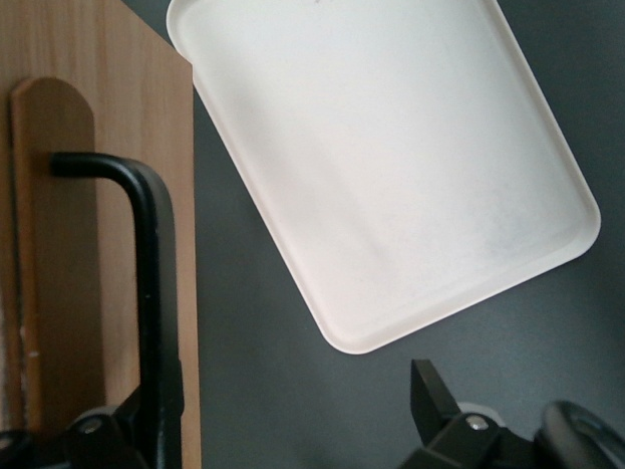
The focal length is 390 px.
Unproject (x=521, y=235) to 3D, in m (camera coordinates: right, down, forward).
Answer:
(0.190, 0.001, 0.348)

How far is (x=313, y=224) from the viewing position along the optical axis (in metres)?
0.372

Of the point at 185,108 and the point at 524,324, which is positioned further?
the point at 524,324

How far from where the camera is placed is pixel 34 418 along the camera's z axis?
10.8 cm

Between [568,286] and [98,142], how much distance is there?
0.383m

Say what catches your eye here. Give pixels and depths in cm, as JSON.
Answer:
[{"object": "handle", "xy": [158, 293], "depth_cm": 11.2}]

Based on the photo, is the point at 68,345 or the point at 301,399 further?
the point at 301,399

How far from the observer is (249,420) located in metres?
0.403

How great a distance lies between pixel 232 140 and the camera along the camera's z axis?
0.374 m

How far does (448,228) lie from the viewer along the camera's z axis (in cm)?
35.6

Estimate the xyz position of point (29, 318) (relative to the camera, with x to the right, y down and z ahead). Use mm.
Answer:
(-79, 24, 108)

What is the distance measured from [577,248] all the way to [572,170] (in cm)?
7.0

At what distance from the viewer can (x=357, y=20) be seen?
34.9cm

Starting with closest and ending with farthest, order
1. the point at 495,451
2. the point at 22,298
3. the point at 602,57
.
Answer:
1. the point at 495,451
2. the point at 22,298
3. the point at 602,57

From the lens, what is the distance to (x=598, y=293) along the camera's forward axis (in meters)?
0.345

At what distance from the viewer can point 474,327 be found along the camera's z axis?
0.362 meters

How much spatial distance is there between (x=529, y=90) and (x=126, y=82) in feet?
1.068

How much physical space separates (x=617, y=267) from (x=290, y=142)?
1.045 feet
